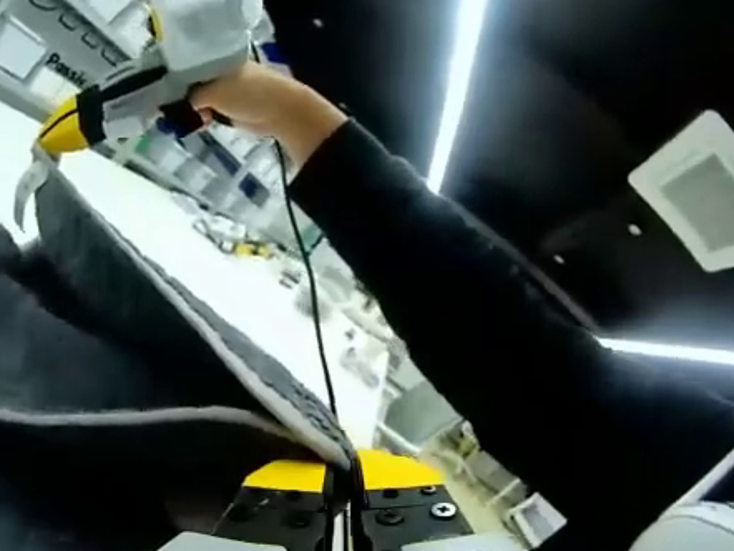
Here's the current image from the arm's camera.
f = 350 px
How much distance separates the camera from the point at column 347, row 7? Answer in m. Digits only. 2.549
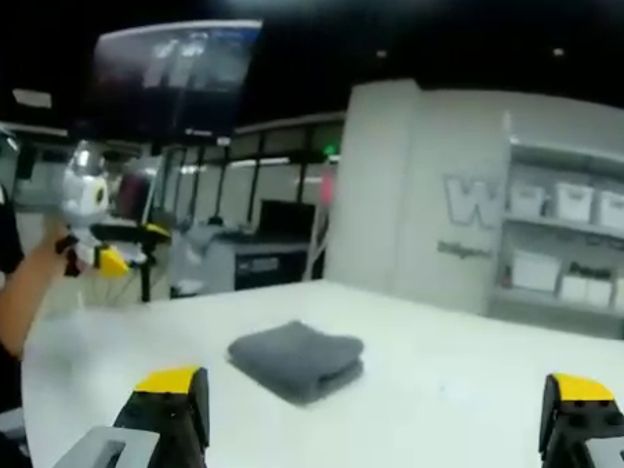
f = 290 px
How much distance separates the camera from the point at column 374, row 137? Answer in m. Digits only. 2.777
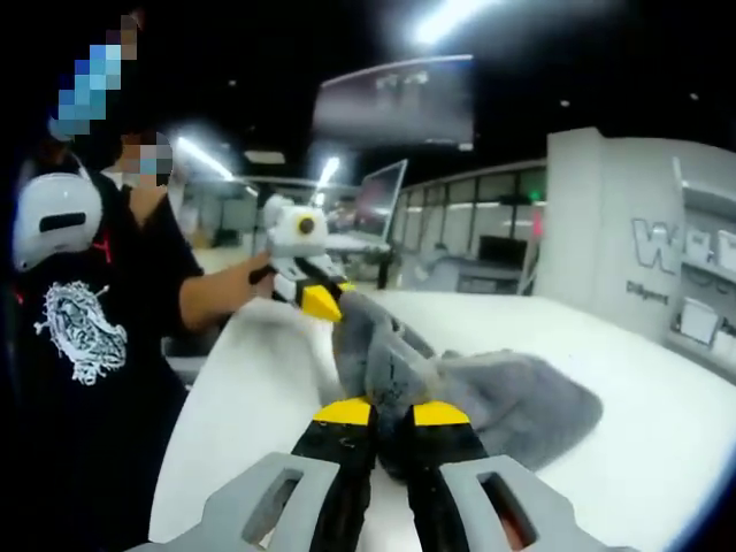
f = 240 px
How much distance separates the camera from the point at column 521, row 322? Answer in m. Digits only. 0.573
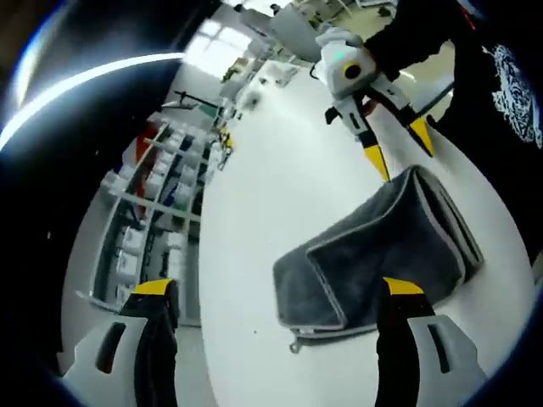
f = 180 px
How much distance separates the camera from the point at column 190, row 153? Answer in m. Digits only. 3.426
